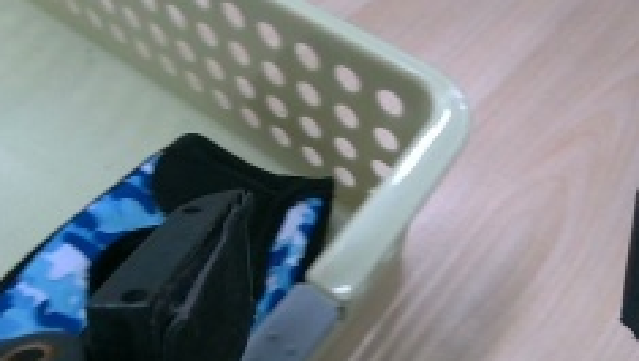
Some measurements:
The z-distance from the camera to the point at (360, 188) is 8.1 inches.
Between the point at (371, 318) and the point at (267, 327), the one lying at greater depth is the point at (371, 318).
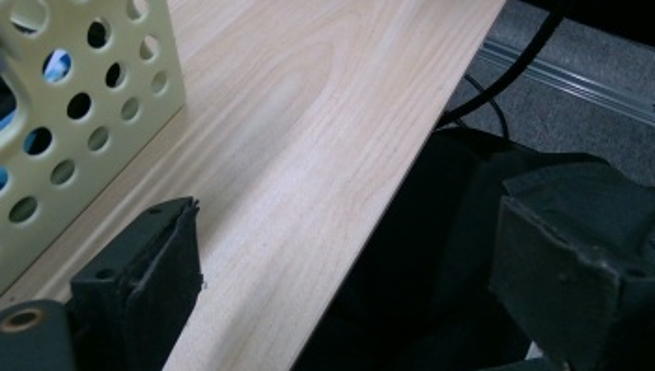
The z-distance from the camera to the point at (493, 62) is 43.6 inches.
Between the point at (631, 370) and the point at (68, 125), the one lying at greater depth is the point at (68, 125).
